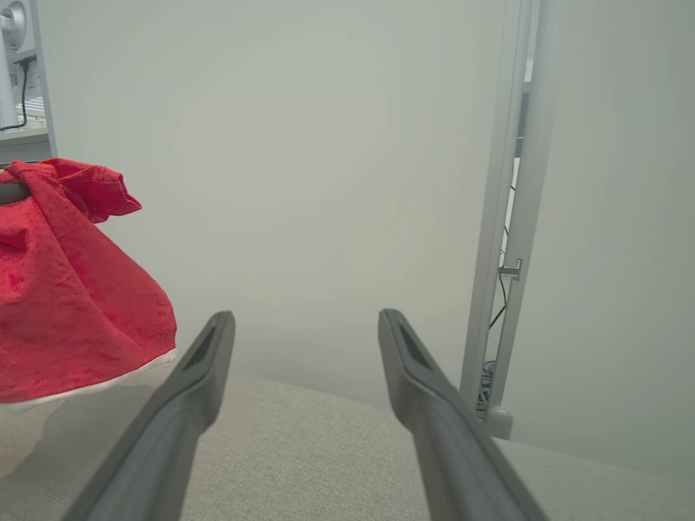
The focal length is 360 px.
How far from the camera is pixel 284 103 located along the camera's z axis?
62.8 cm

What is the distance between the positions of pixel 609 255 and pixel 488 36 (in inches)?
13.53

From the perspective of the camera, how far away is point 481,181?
567 mm

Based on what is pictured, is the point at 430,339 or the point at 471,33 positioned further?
the point at 430,339

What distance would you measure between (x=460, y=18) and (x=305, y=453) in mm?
590

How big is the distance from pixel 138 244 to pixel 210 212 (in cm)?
22.4

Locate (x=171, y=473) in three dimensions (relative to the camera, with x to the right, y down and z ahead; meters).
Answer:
(-0.031, 0.038, 0.058)

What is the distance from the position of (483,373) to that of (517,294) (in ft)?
0.487

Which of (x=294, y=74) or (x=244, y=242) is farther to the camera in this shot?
(x=244, y=242)

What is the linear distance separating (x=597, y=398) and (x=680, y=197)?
0.989ft

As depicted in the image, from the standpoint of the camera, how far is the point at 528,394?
601 millimetres

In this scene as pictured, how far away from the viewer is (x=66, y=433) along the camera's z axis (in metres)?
0.294

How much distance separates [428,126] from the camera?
574mm

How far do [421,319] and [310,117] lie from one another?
392mm

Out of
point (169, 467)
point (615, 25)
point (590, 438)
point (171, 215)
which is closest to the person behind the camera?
point (169, 467)

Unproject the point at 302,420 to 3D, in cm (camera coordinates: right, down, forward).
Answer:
(-4.7, 16.5, 35.5)

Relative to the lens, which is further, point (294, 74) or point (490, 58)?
point (294, 74)

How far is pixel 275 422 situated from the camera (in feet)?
1.126

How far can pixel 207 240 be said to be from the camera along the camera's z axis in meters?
0.724

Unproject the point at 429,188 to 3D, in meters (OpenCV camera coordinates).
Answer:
(0.125, -0.111, 0.589)

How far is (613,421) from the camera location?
0.568m

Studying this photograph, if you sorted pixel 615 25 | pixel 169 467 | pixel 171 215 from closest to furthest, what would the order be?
pixel 169 467
pixel 615 25
pixel 171 215

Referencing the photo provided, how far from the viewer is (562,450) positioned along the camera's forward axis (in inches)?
23.56
